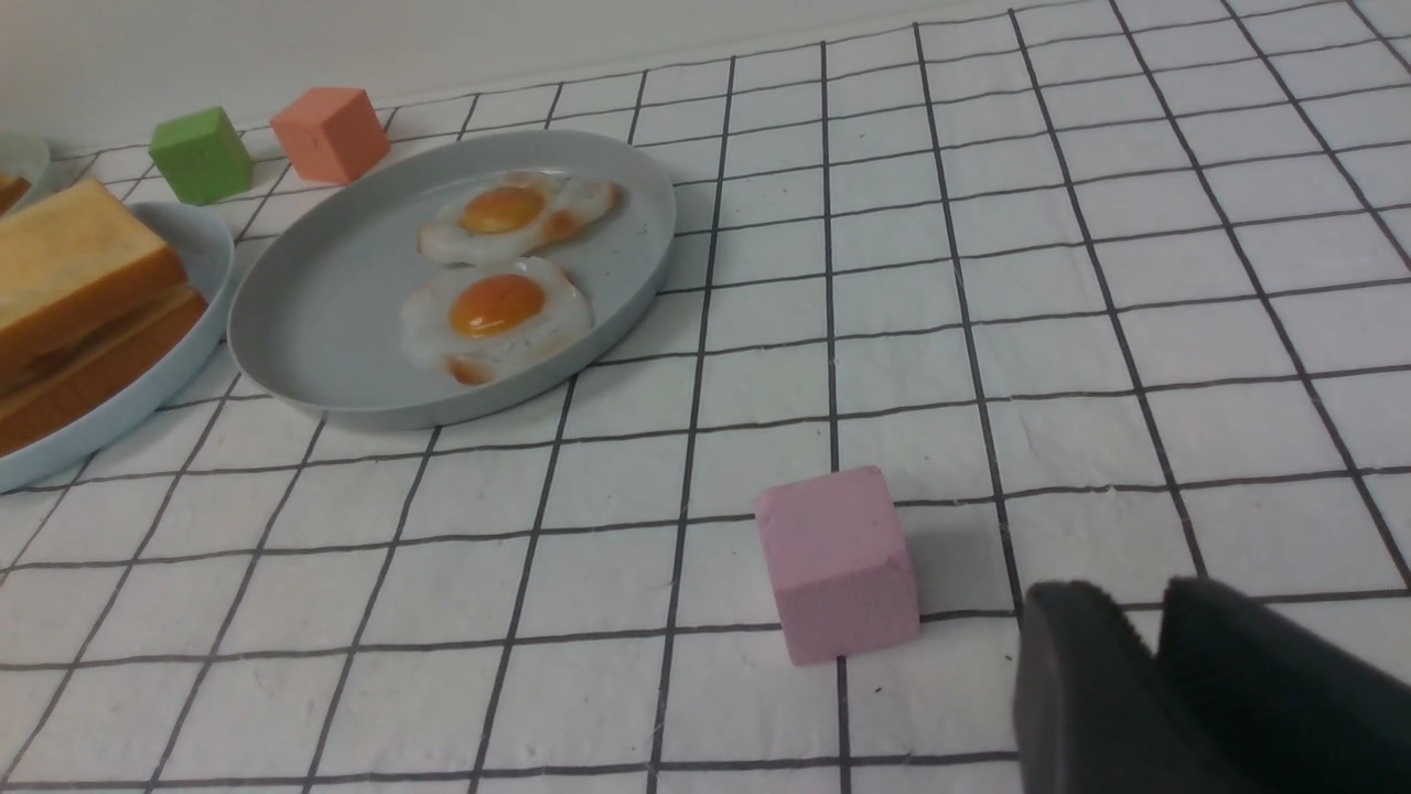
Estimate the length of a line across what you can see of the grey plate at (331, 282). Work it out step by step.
True size ≈ 18.5 cm
Edge pixels: (243, 369), (674, 196)
Size in the image = sqrt((674 - 243)^2 + (369 - 196)^2) = 464 px
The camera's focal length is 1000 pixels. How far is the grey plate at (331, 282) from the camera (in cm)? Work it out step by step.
Distance from the camera = focal length * true size / size in the image = 1000 * 18.5 / 464 = 39.9 cm
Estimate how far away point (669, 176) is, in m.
0.466
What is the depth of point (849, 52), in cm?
51.7
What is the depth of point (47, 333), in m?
0.389
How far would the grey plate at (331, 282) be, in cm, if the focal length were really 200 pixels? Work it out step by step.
Distance from the camera = focal length * true size / size in the image = 200 * 18.5 / 464 = 8.0 cm
